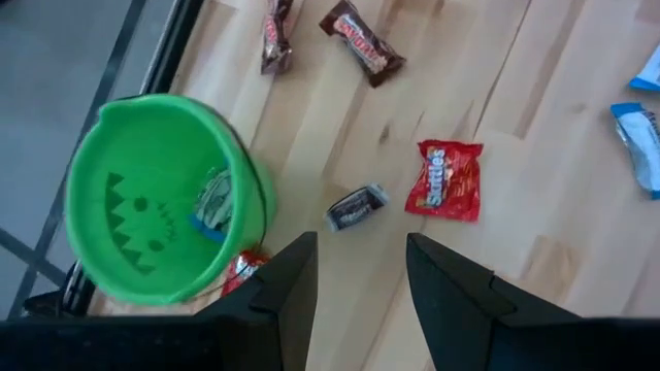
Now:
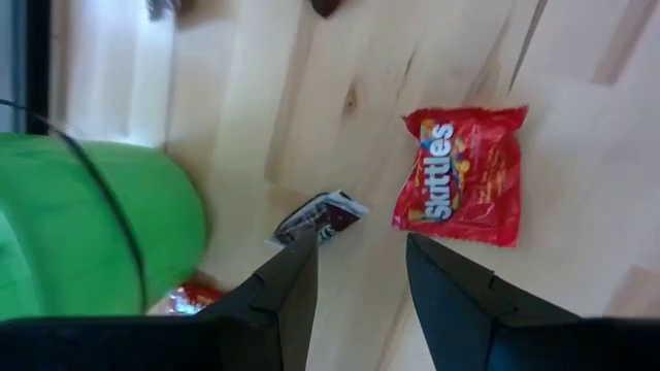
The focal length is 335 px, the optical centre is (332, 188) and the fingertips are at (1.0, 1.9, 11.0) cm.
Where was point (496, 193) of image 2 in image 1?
[467, 190]
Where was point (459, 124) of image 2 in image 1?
[448, 150]
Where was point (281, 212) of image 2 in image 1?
[330, 200]
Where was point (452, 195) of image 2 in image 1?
[443, 189]
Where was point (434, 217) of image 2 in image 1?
[431, 204]
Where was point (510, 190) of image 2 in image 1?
[474, 188]
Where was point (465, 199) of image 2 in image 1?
[450, 192]
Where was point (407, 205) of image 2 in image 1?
[416, 195]
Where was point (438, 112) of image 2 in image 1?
[437, 142]
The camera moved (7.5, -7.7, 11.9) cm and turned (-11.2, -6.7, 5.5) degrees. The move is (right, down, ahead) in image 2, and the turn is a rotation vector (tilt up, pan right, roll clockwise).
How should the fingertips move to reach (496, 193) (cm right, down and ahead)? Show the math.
Match in image 1: (467, 190)
Lens distortion: small
With the camera's turn undone = (467, 190) rotated by (11.2, 6.7, -5.5) degrees = (515, 106)
Disparity in y = 106 - 193 = -87 px
Pixels from centre = 106 - 188 = -82 px
Depth = (focal length × move down - pixels from centre × move ahead) / disparity = (335 × (-7.7) - (-82) × 11.9) / (-87) = (-2579.5 - (-975.8)) / (-87) = -1603.7 / (-87) = 18.4 cm
Right of the camera = (x - centre x) × depth / focal length = (496 - 332) × 18.4 / 335 = 9.0 cm
Down from the camera = (y - centre y) × depth / focal length = (193 - 188) × 18.4 / 335 = 0.3 cm
Offset = (right, down, depth) - fingertips = (9.0, 0.3, 18.4) - (1.0, 1.9, 11.0) = (8.0, -1.6, 7.4) cm
Is that point where the fingertips would close? no
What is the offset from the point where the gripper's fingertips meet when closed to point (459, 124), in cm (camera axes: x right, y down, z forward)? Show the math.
Match in image 1: (448, 150)
Lens distortion: small
With the camera's turn undone = (448, 150) rotated by (11.2, 6.7, -5.5) degrees = (493, 63)
Disparity in y = 63 - 124 = -61 px
Pixels from centre = 63 - 188 = -125 px
Depth = (focal length × move down - pixels from centre × move ahead) / disparity = (335 × (-7.7) - (-125) × 11.9) / (-61) = (-2579.5 - (-1487.5)) / (-61) = -1092 / (-61) = 17.9 cm
Right of the camera = (x - centre x) × depth / focal length = (459 - 332) × 17.9 / 335 = 6.8 cm
Down from the camera = (y - centre y) × depth / focal length = (124 - 188) × 17.9 / 335 = -3.4 cm
Offset = (right, down, depth) - fingertips = (6.8, -3.4, 17.9) - (1.0, 1.9, 11.0) = (5.8, -5.3, 6.9) cm
Is that point where the fingertips would close? no
